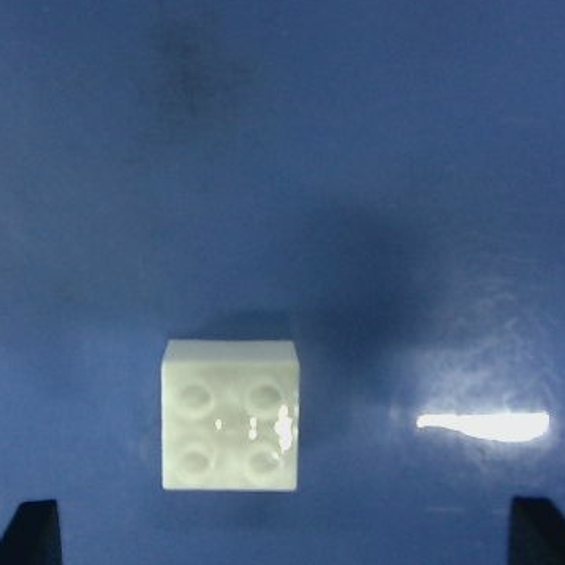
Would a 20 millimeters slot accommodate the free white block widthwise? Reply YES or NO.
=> NO
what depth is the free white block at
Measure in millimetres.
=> 176 millimeters
